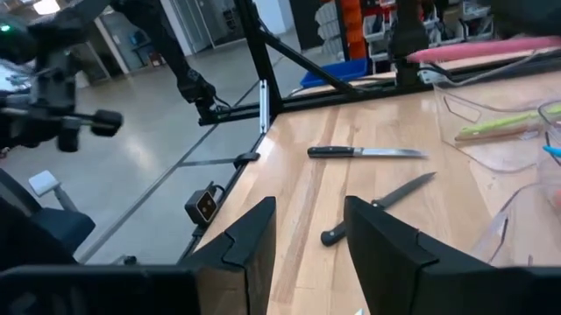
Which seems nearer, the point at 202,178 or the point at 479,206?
the point at 479,206

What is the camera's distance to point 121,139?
3.892m

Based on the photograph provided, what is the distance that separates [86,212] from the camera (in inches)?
96.88

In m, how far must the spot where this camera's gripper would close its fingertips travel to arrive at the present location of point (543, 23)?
0.232

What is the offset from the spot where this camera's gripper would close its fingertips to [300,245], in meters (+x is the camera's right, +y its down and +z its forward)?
(0.016, 0.104, 0.295)

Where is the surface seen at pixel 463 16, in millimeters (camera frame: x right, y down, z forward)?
(1259, -995, 1939)

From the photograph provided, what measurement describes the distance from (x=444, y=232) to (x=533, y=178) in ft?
0.510

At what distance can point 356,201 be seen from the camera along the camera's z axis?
99 mm

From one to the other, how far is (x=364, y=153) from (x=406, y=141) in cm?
8.7

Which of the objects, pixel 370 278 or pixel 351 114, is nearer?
pixel 370 278

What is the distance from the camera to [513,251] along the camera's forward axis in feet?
1.016

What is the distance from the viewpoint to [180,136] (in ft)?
11.069

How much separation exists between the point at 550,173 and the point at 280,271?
0.390 metres

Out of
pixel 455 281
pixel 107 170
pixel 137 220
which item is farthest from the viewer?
pixel 107 170

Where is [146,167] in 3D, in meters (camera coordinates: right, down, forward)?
(-1.384, 0.082, 2.899)

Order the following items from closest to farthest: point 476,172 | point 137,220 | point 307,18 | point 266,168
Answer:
1. point 476,172
2. point 266,168
3. point 137,220
4. point 307,18

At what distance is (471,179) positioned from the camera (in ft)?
1.358

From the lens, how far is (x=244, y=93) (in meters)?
3.542

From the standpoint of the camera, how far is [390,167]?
492mm

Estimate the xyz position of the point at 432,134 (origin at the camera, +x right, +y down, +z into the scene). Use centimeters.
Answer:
(28.8, -4.8, 53.7)

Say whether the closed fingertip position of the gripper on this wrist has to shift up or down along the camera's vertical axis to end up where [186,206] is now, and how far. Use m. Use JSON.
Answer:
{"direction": "down", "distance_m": 0.061}

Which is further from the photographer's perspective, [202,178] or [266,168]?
[202,178]

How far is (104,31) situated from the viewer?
5.496 metres

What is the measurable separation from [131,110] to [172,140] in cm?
228.5

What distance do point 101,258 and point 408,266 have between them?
2.266 metres

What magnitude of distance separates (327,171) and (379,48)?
80.45 inches

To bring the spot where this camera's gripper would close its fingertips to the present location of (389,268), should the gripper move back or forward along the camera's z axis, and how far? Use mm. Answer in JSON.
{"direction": "back", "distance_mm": 39}
